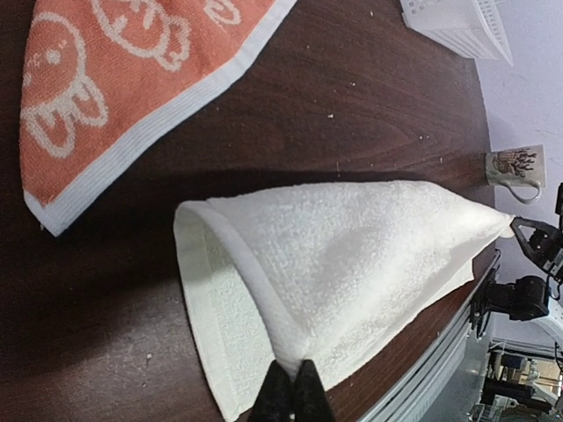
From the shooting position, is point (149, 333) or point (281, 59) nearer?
point (149, 333)

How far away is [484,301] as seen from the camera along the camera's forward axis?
50.3 centimetres

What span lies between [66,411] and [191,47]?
0.644ft

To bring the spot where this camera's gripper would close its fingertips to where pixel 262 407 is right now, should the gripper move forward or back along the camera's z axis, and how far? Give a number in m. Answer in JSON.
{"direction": "back", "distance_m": 0.029}

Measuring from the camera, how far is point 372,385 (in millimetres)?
259

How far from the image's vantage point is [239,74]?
155 millimetres

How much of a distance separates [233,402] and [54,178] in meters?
0.15

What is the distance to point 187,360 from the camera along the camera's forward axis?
0.461 feet

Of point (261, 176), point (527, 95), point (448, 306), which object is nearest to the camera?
point (261, 176)

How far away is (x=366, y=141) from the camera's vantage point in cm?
23.9

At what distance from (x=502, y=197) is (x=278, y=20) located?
717 millimetres

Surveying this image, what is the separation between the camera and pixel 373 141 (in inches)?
9.67

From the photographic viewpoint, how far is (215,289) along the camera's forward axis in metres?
0.15

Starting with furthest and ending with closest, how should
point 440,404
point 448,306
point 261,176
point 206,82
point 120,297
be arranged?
1. point 440,404
2. point 448,306
3. point 261,176
4. point 206,82
5. point 120,297

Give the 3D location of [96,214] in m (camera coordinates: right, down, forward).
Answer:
(-0.085, -0.002, 0.113)

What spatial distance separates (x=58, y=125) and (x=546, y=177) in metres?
0.71

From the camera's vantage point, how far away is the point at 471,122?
18.75 inches

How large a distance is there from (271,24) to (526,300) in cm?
60.9

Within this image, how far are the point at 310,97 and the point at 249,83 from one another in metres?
0.05

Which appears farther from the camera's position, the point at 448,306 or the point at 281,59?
the point at 448,306

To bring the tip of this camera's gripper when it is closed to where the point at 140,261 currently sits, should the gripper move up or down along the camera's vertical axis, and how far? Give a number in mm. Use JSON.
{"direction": "up", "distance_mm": 33}

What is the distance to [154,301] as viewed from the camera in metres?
0.13

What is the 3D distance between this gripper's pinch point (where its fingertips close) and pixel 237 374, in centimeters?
8.2

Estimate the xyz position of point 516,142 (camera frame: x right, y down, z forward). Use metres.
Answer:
(0.586, -0.197, 0.589)

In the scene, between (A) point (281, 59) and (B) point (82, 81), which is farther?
(A) point (281, 59)

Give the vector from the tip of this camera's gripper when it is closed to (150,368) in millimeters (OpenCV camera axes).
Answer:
(-71, 23, 34)

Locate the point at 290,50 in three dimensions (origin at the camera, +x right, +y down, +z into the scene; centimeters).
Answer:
(0.1, -11.8, 18.4)
